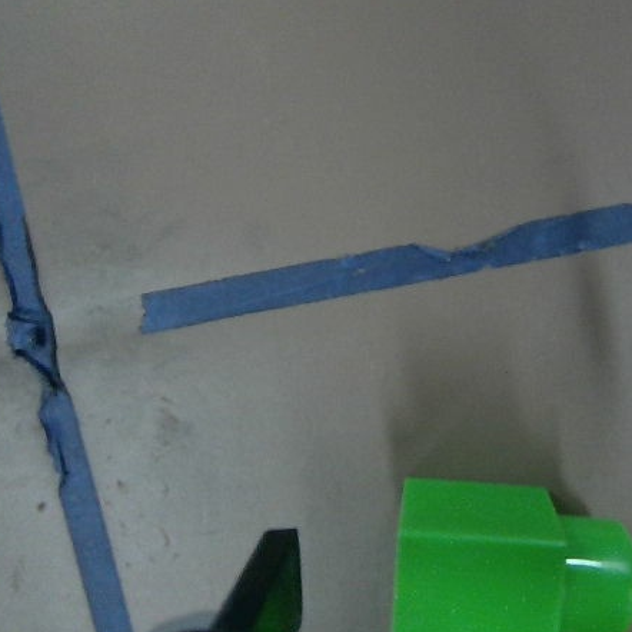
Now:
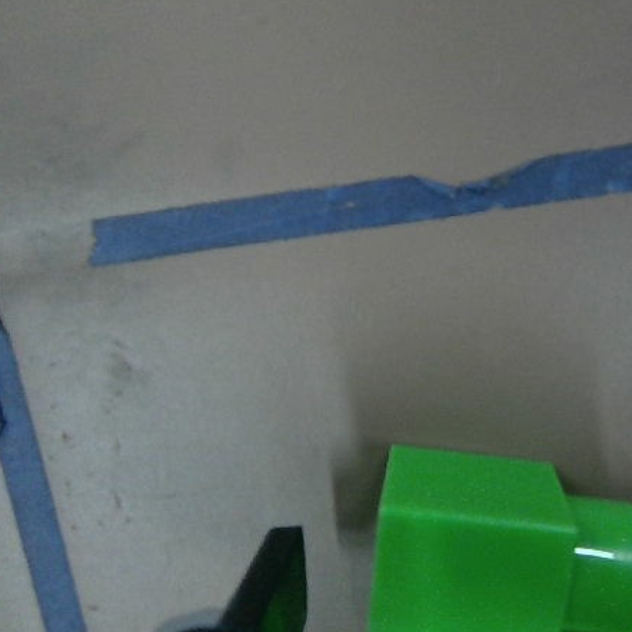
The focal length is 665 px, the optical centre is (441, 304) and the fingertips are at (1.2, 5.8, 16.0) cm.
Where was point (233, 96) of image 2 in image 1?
[258, 185]
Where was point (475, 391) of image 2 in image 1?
[474, 427]
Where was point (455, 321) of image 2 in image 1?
[455, 366]
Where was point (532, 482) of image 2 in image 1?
[528, 504]
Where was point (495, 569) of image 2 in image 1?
[498, 581]
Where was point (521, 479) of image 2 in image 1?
[518, 502]
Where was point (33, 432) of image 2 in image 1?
[92, 481]
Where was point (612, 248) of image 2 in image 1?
[587, 297]
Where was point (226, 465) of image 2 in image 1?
[261, 503]
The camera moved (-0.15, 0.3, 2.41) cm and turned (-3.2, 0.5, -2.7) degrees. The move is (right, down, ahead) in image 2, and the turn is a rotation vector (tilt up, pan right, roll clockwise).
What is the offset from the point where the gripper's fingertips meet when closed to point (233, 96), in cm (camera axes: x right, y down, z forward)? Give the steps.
Same point in image 1: (258, 185)
Lens distortion: small
Without the rotation = (258, 185) rotated by (3.2, -0.5, 2.7) degrees = (256, 137)
Disparity in y = 137 - 96 = 41 px
Pixels from centre = 137 - 304 = -167 px
Depth = (focal length · move down - pixels from centre · move ahead) / disparity = (665 · 0.3 - (-167) · 2.41) / 41 = (199.5 - (-402.47)) / 41 = 601.97 / 41 = 14.7 cm
Right of the camera = (x - centre x) · depth / focal length = (233 - 441) · 14.7 / 665 = -4.6 cm
Down from the camera = (y - centre y) · depth / focal length = (96 - 304) · 14.7 / 665 = -4.6 cm
From the fingertips = (right, down, depth) - fingertips = (-4.6, -4.6, 14.7) - (1.2, 5.8, 16.0) = (-5.8, -10.4, -1.3) cm
Is that point where the fingertips would close? no
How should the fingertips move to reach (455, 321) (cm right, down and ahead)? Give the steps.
Same point in image 1: (455, 366)
Lens distortion: small
Without the rotation = (455, 366) rotated by (3.2, -0.5, 2.7) degrees = (447, 329)
Disparity in x = 447 - 455 = -8 px, too small to triangulate
Estimated depth ≈ 15.0 cm
Right of the camera = (x - centre x) · depth / focal length = (455 - 441) · 15.0 / 665 = 0.3 cm
Down from the camera = (y - centre y) · depth / focal length = (321 - 304) · 15.0 / 665 = 0.4 cm
From the fingertips = (right, down, depth) - fingertips = (0.3, 0.4, 15.0) - (1.2, 5.8, 16.0) = (-0.9, -5.4, -1.0) cm
Is that point where the fingertips would close? no
